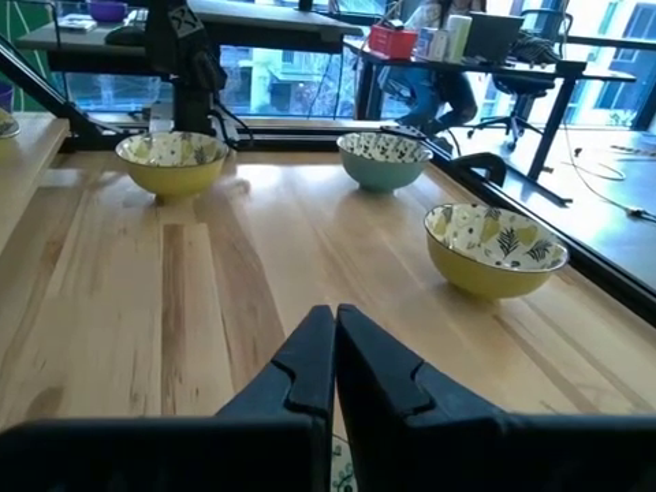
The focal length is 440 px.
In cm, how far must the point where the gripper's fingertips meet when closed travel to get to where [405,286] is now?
30.5

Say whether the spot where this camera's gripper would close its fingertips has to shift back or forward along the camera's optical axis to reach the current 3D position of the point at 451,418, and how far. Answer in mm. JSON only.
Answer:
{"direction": "back", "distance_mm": 52}

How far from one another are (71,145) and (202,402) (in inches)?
18.44

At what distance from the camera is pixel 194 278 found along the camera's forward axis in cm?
37.3

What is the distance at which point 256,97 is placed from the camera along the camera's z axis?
11.055ft

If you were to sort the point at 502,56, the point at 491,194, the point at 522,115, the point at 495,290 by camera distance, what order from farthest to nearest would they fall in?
the point at 522,115, the point at 502,56, the point at 491,194, the point at 495,290

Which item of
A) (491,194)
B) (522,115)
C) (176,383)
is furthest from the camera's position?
(522,115)

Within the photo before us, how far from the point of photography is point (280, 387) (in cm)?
6.5

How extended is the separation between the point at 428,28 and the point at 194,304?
2413 mm

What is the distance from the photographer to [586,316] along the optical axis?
40.2 cm

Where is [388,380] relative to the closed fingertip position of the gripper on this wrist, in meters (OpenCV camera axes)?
(0.007, 0.001, -0.041)

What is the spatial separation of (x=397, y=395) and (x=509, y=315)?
357 mm

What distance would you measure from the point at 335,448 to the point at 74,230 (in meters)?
0.32

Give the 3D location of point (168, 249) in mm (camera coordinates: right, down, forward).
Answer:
(-149, 3, 405)

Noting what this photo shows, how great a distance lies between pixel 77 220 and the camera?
42.5cm

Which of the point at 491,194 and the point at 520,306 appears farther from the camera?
the point at 491,194

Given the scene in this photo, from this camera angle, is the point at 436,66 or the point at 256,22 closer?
the point at 256,22

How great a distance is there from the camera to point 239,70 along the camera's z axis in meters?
3.25

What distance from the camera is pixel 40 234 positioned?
0.39 m

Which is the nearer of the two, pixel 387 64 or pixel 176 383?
pixel 176 383

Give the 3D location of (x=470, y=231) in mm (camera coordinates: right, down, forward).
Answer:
(138, -14, 448)

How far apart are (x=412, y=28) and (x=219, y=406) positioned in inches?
96.40

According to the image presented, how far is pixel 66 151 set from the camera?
0.57 meters

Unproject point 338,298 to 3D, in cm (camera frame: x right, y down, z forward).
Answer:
(0.8, 4.4, 37.7)

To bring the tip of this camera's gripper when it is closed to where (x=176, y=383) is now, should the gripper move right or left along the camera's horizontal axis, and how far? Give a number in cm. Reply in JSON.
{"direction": "left", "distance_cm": 9.8}

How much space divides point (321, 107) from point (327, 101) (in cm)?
5.8

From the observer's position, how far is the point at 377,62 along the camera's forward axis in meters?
2.30
